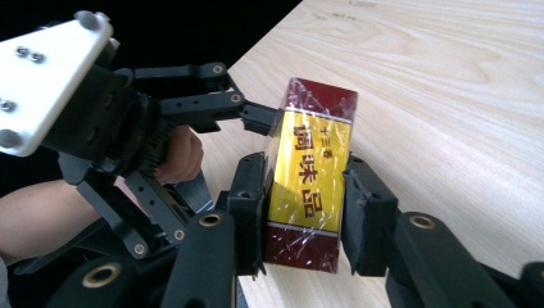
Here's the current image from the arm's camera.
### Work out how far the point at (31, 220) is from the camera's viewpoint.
Approximately 11.1 inches.

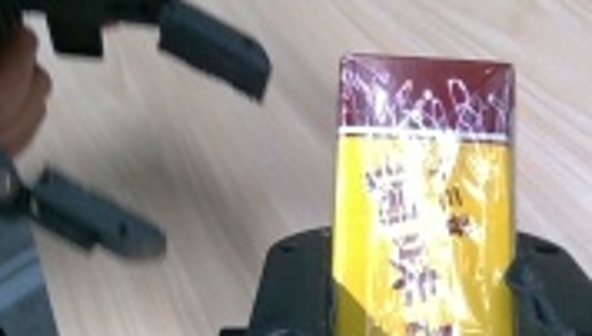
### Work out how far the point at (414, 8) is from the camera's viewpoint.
Approximately 14.4 inches.

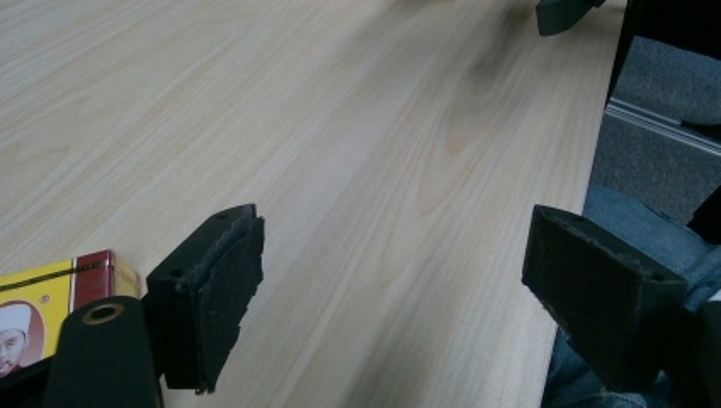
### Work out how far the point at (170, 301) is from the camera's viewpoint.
Approximately 2.6 inches.

